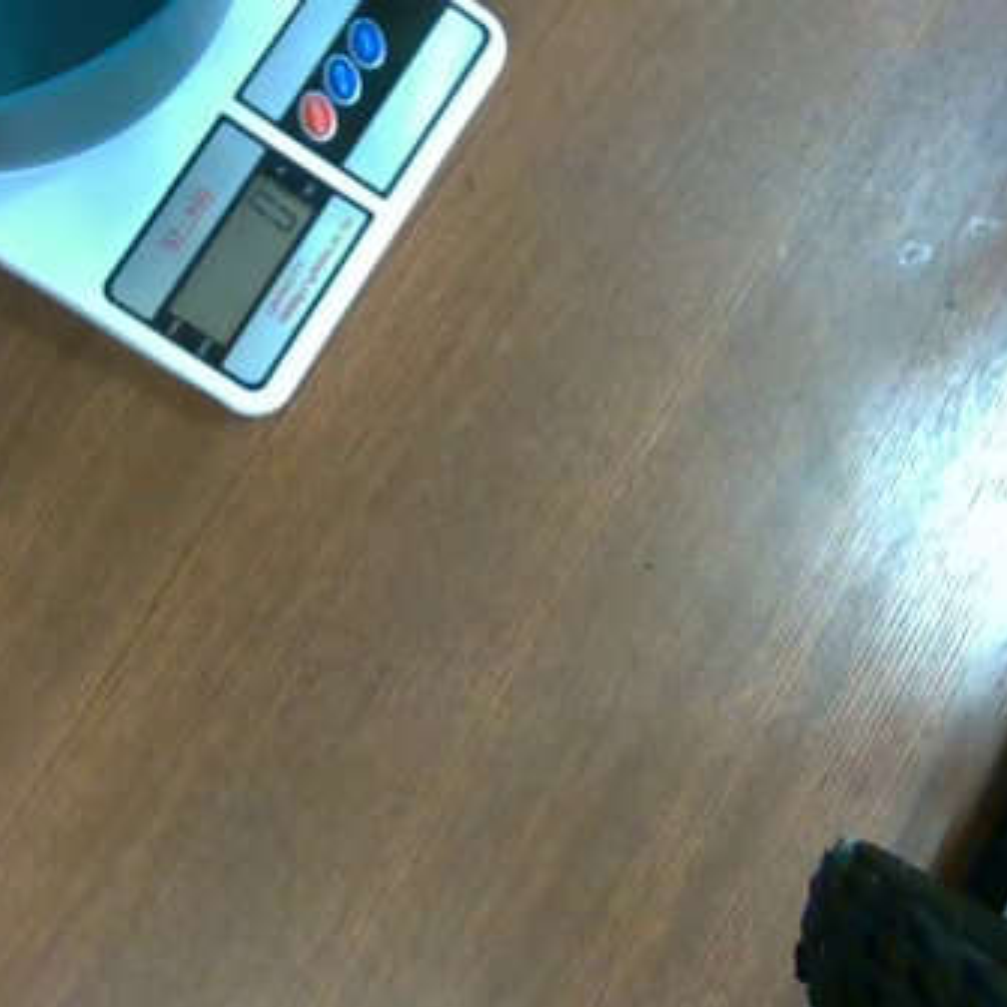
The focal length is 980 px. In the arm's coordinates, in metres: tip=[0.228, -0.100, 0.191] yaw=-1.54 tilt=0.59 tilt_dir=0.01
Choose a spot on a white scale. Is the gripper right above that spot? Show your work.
White scale: at (211, 226)
Going straight down, the gripper lands at: (357, 742)
Gap right in the picture ~ -0.045 m
Gap up in the picture ~ 0.154 m
Picture right, in the arm's axes = (cos(yaw), sin(yaw)) = (cos(-1.54), sin(-1.54)) = (0.031, -1.000)
Picture up, in the arm's axes = (-sin(yaw), cos(yaw)) = (1.000, 0.031)
Move = gap right * picture right + gap up * picture up = -0.045 * (0.031, -1.000) + 0.154 * (1.000, 0.031) = (0.153, 0.050) m
Target = tip + move = (0.228, -0.100) + (0.153, 0.050) = (0.381, -0.050) m
Distance to move = sqrt(0.153**2 + 0.050**2) = 0.161 m
Lined up (within 0.02 m)? 0.161 >= 0.02, so no
